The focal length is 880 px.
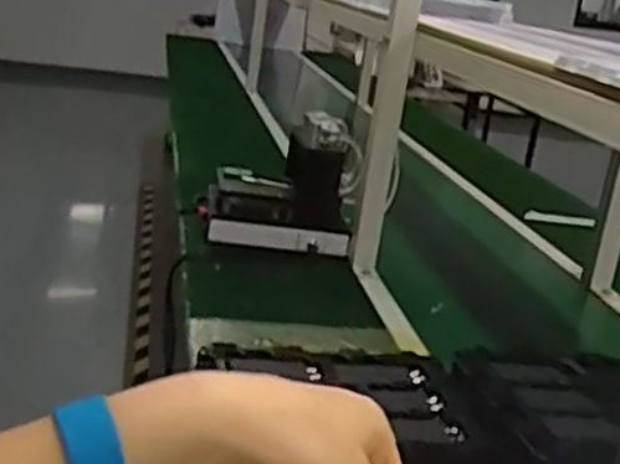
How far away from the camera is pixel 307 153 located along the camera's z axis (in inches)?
62.00

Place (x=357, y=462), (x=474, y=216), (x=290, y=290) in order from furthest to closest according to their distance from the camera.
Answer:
1. (x=474, y=216)
2. (x=290, y=290)
3. (x=357, y=462)

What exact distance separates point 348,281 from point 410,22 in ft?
1.393

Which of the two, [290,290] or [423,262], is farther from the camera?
[423,262]

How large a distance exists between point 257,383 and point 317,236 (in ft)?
3.965

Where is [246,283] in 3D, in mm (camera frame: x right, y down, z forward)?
(-99, 80, 1365)

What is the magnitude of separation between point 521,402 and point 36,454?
0.670 meters

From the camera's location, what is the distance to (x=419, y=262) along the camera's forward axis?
5.218 feet

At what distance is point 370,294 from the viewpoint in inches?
54.61

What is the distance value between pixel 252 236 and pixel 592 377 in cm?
71.0

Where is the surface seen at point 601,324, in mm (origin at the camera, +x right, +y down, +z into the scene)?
(507, 161, 1546)

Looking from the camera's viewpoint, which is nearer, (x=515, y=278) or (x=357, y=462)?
(x=357, y=462)

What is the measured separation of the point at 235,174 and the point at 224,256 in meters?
0.177

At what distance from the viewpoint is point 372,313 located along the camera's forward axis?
133.4 centimetres

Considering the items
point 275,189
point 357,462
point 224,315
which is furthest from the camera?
point 275,189

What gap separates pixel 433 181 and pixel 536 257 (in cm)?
33.4

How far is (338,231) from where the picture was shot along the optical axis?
1.576 meters

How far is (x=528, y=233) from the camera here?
1.780 metres

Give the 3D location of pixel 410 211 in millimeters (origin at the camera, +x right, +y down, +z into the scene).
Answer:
(207, -42, 1808)

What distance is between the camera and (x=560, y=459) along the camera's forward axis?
81.5 cm

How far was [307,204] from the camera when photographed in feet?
5.165

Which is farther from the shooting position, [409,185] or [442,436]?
[409,185]

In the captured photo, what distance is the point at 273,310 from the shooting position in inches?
50.49
